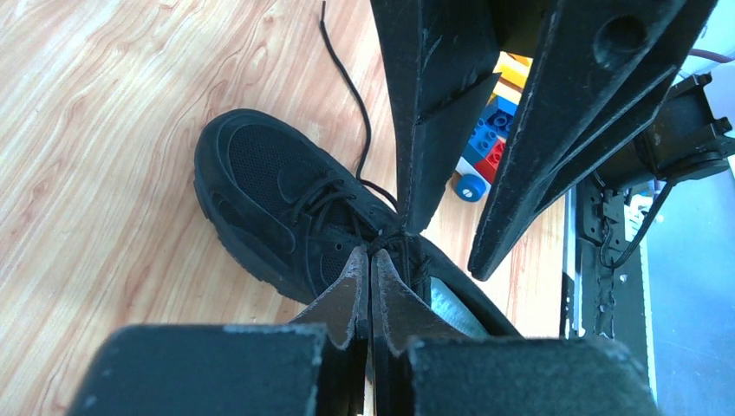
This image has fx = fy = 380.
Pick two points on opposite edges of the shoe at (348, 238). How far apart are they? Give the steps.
True size ≈ 9.0 cm
Opposite edges: (296, 299), (381, 201)
Size in pixels = √((381 - 296)² + (299 - 201)²) = 130 px
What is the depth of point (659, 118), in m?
0.371
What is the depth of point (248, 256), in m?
0.250
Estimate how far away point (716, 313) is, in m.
0.485
